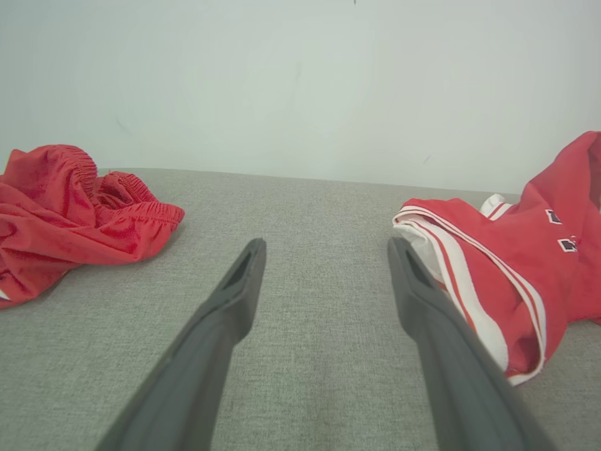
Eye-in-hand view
Euclidean the point at [248, 36]–the point at [203, 270] (cm) = 43.8
the point at [118, 285] depth estimate (cm) = 24.1
closer one (the point at [245, 301], the point at [538, 90]) = point at [245, 301]
the point at [248, 36] distance to camera (cm) = 51.7
viewer distance to the point at [203, 270] (cm) = 25.7
the point at [544, 117] camera distance (cm) = 55.8
